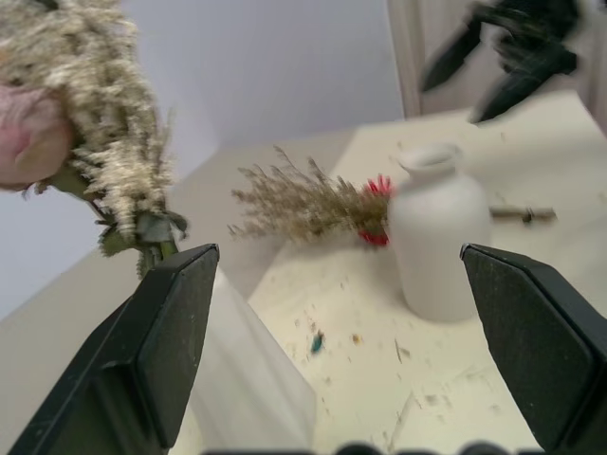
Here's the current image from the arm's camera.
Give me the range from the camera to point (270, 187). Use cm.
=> 43.9 centimeters
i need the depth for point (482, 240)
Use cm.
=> 28.2 centimeters
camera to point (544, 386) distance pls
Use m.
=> 0.070 meters
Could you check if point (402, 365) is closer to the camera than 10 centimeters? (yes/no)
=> no
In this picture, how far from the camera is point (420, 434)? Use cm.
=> 24.4 centimeters
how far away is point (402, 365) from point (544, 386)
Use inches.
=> 9.4 inches
